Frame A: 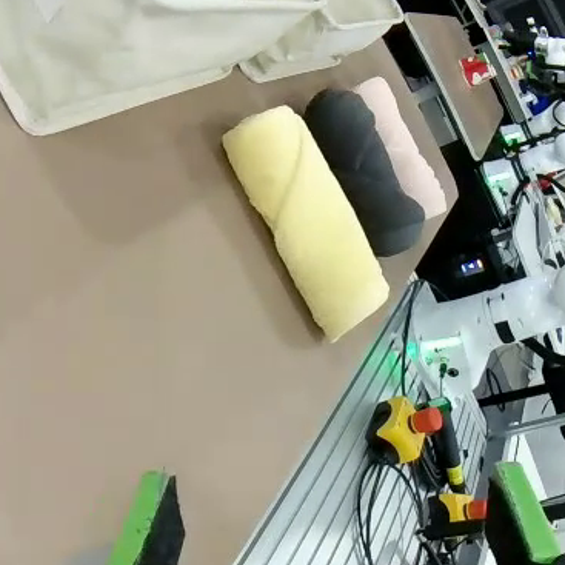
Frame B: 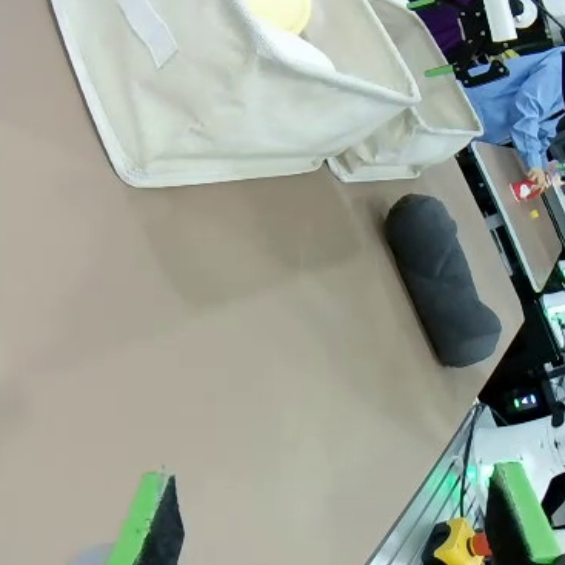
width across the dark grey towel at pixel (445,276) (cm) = 7.8
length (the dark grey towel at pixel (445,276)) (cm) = 21.0
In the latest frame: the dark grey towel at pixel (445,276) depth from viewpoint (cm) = 62.4
